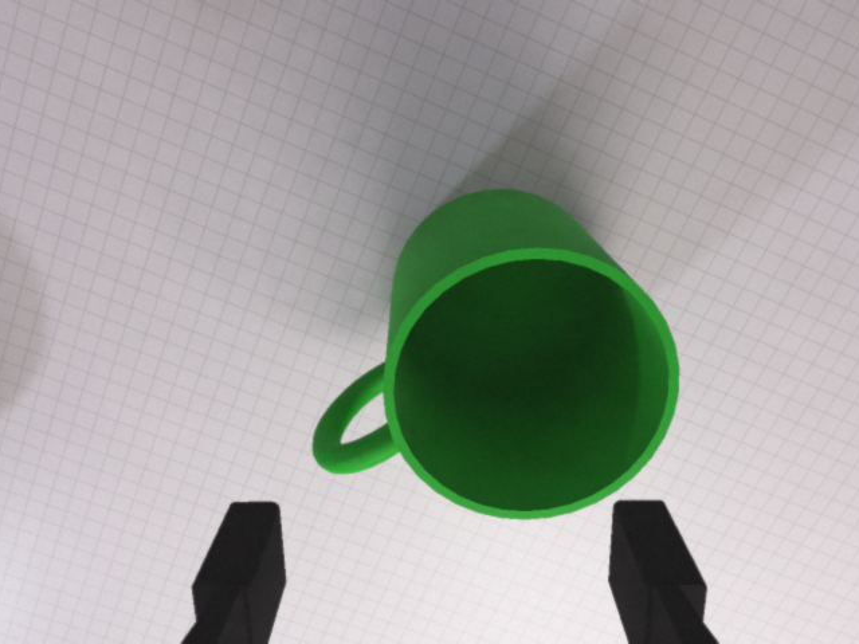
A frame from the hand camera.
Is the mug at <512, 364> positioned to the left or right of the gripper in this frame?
Right, judging by the image.
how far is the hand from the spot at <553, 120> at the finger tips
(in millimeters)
It measures 184 millimeters.
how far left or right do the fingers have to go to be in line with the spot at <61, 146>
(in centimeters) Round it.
Something like 14 centimeters to the left.
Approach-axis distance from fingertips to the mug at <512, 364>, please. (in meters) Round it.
The mug at <512, 364> is 0.16 meters ahead.
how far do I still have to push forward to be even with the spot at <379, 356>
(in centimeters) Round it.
16 centimeters more.
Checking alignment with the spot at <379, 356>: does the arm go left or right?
Hmm, left.
